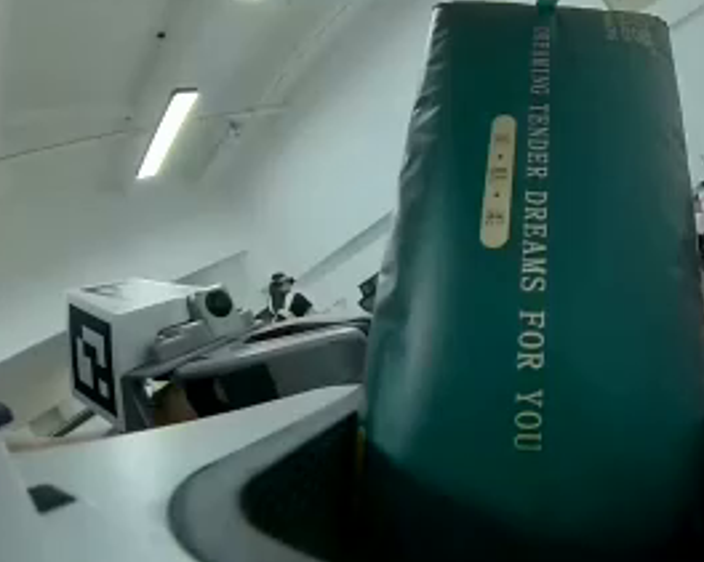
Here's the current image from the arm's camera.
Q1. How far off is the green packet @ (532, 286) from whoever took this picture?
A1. About 8.1 cm

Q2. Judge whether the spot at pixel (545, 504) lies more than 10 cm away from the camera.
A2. No

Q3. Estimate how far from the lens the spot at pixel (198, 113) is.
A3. About 393.3 cm

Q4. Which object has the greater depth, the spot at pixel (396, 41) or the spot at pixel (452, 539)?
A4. The spot at pixel (396, 41)

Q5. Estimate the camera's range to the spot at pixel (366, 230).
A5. About 436.5 cm

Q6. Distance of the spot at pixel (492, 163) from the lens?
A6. About 9.0 cm

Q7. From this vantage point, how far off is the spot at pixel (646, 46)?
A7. About 7.5 cm

